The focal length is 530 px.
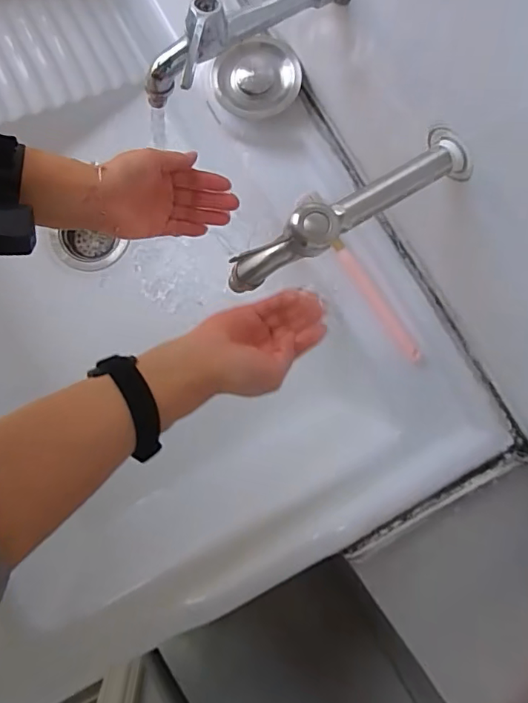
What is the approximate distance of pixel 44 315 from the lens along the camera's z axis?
649 mm

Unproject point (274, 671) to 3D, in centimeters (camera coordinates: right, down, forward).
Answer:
(0.0, 41.2, 85.6)

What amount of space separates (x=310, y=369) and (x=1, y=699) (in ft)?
1.46

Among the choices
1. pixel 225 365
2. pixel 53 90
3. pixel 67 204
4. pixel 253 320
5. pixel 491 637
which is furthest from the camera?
pixel 53 90

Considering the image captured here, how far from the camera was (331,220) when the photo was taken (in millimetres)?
304

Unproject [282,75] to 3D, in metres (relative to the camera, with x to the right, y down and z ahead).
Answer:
(0.018, -0.251, 0.444)

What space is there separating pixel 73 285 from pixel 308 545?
15.98 inches

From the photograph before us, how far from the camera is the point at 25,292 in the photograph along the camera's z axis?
646 millimetres

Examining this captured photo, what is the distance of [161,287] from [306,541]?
341mm

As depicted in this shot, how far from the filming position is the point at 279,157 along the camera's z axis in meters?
0.52

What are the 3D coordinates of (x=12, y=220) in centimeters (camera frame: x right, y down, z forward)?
(-17.3, -9.0, 33.3)

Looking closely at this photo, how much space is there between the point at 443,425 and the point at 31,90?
2.084 feet

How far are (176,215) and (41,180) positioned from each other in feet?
0.47

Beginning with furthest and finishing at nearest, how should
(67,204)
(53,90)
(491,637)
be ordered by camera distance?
(53,90)
(491,637)
(67,204)

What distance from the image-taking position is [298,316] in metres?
0.52

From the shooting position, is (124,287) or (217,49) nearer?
(217,49)

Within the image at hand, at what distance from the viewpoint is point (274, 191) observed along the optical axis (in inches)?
21.04

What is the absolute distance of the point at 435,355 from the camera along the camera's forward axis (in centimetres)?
54.3

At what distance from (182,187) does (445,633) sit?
1.473ft

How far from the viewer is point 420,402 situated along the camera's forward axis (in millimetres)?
559

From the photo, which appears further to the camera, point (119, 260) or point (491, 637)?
point (119, 260)

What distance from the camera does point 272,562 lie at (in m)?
0.53

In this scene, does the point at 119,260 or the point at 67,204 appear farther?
the point at 119,260
